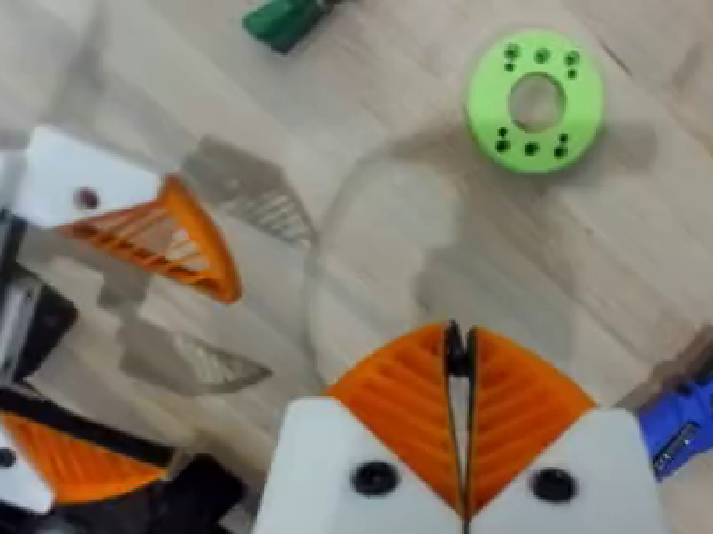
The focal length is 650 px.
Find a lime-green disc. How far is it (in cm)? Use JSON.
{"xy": [529, 53], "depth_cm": 40.5}
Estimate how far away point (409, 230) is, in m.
0.45
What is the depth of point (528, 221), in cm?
45.1
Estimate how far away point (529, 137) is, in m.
0.42
